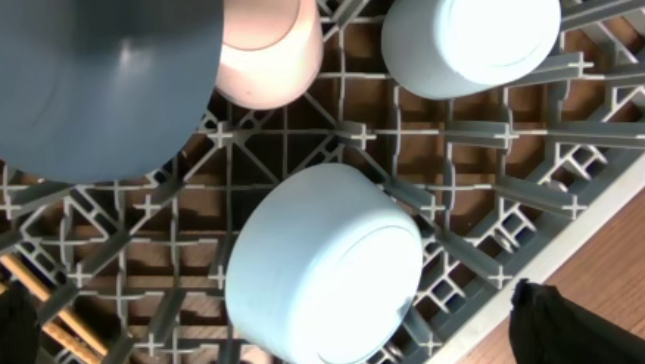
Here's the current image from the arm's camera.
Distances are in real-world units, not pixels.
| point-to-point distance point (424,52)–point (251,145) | 6 in |
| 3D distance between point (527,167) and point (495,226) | 2 in |
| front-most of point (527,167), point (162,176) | point (162,176) |
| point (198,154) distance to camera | 13 in |
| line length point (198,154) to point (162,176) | 1 in |
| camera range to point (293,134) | 13 in |
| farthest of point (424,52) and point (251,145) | point (251,145) |
